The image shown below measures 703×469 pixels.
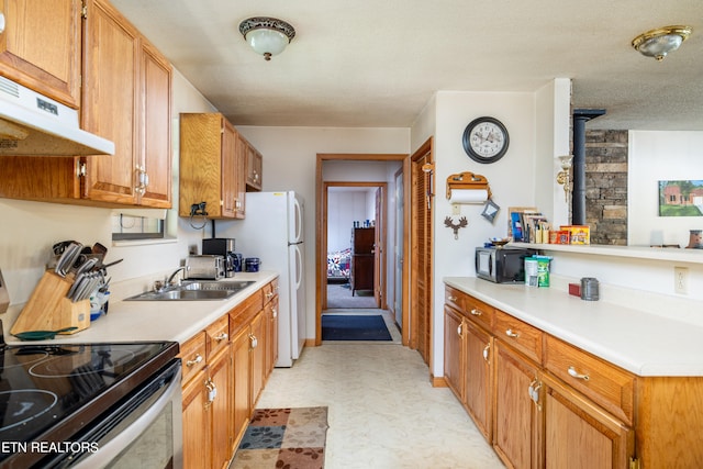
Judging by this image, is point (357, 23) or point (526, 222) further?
point (526, 222)

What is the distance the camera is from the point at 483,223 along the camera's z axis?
3.13 metres

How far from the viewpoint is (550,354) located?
5.03 ft

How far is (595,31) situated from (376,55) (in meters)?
1.24

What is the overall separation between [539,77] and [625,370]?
2.32 m

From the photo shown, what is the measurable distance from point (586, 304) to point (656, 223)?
10.7 ft

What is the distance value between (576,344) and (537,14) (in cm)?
164

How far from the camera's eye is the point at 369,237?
7223 millimetres

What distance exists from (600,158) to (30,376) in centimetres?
502

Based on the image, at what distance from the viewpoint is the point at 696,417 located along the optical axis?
1.09 metres

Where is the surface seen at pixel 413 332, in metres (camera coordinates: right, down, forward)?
(0.67, 1.06, 4.11)

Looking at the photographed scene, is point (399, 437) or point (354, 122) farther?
point (354, 122)

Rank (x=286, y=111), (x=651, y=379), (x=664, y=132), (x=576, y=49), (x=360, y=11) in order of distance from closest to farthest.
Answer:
(x=651, y=379), (x=360, y=11), (x=576, y=49), (x=286, y=111), (x=664, y=132)

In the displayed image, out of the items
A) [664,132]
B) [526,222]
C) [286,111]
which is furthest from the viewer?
[664,132]

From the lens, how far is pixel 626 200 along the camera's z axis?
4160 mm

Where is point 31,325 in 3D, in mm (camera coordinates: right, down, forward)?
(-1131, 322, 1339)

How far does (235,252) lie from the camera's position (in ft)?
11.5

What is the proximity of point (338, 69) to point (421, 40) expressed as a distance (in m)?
0.65

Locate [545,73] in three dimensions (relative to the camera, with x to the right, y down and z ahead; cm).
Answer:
(138, -115, 269)

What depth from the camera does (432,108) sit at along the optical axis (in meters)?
3.25

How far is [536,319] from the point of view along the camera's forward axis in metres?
1.64

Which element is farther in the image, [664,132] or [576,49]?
[664,132]

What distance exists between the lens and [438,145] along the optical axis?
3.13 metres
